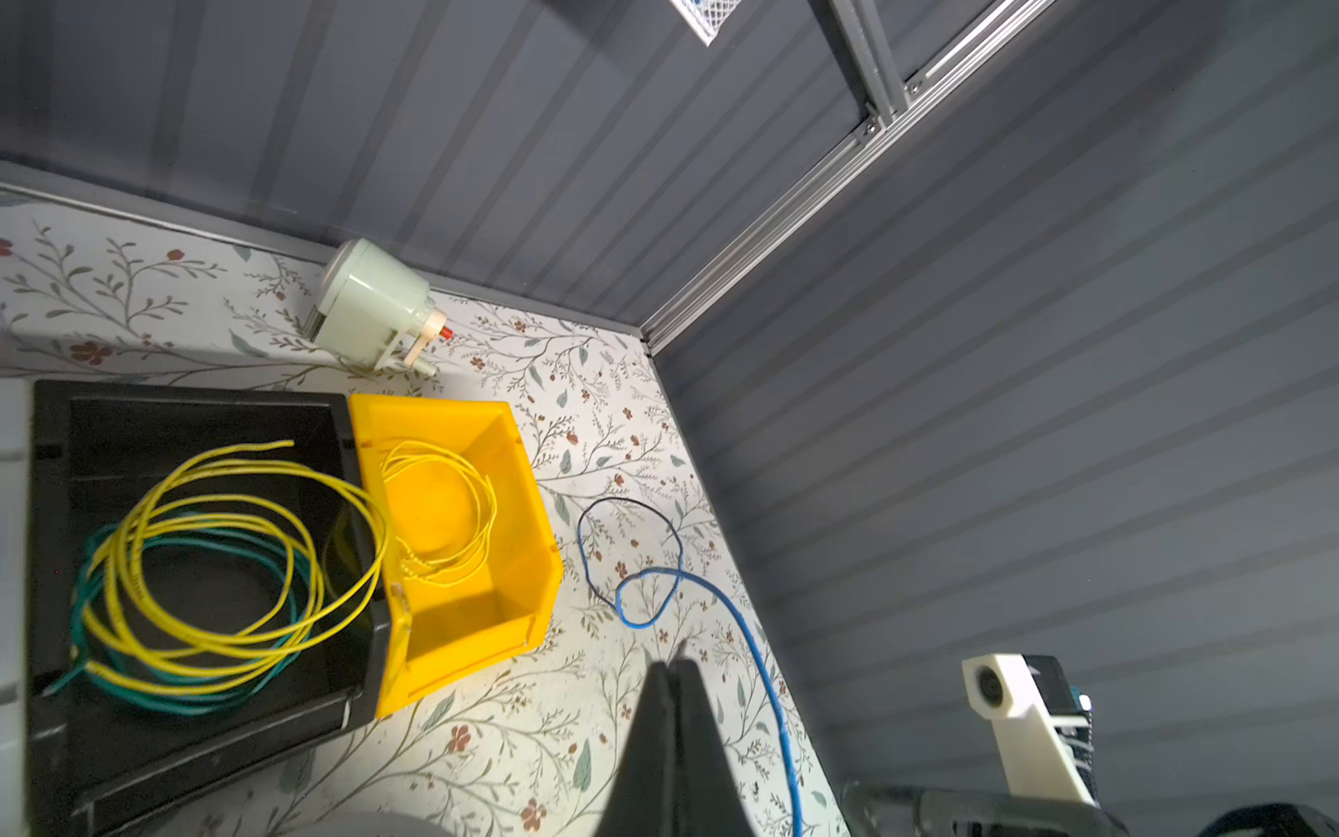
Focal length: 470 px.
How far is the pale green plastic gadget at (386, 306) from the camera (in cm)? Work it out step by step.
Actual span ≈ 8.9 cm
Opposite edges: (364, 367), (402, 263)
Span in pixels = √((402 − 364)² + (367 − 263)²) = 111 px
Distance from the camera = focal length × actual span ÷ span in pixels = 470 × 8.9 ÷ 111 = 37.7 cm
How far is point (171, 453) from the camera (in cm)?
24.9
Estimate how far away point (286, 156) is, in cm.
37.9
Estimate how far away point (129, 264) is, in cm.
31.9
